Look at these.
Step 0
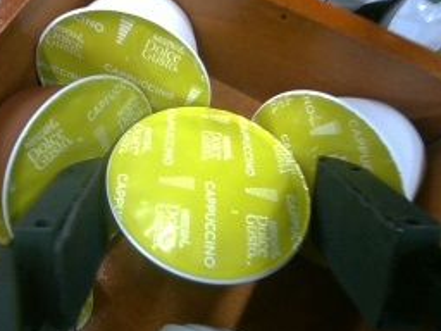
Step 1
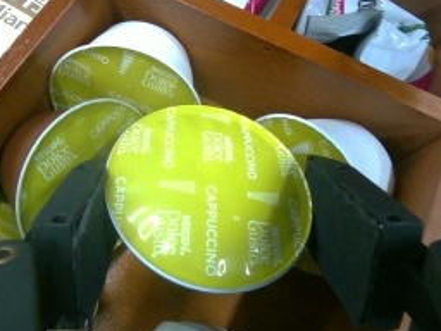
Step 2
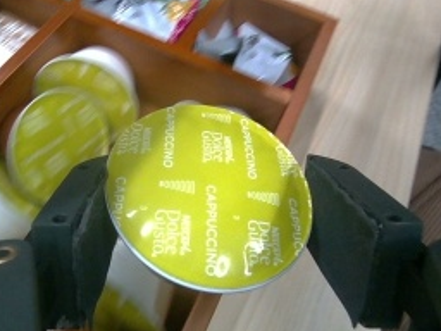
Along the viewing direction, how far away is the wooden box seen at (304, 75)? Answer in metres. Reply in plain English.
Approximately 0.186 m.

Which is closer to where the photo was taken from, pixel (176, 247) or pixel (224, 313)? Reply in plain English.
Closer: pixel (176, 247)

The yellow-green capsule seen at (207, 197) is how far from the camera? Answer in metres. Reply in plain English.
I'd estimate 0.082 m.

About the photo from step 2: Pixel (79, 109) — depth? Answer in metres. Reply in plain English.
Roughly 0.170 m.

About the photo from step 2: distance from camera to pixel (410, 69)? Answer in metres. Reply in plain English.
0.277 m from the camera.

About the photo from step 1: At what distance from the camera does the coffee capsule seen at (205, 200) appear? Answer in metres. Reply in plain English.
Somewhere near 0.082 m.

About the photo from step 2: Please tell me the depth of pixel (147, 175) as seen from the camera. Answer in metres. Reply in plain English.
The camera is 0.083 m from pixel (147, 175).

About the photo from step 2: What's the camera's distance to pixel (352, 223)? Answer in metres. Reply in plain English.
It's 0.075 m away.

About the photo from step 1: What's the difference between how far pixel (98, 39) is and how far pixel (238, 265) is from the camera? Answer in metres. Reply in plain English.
Looks like 0.044 m.

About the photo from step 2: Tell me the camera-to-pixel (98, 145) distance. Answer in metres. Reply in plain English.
About 0.182 m from the camera.

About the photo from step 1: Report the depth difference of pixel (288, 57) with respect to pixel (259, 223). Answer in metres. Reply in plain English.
Roughly 0.036 m farther from the camera.

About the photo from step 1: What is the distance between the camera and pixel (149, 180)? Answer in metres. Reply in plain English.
About 0.082 m.

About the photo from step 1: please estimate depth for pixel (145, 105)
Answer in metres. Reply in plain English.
The camera is 0.120 m from pixel (145, 105).

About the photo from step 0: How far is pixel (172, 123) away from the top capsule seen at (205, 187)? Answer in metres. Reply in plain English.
0.021 m or so.

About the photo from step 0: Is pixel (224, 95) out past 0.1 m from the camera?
Yes.

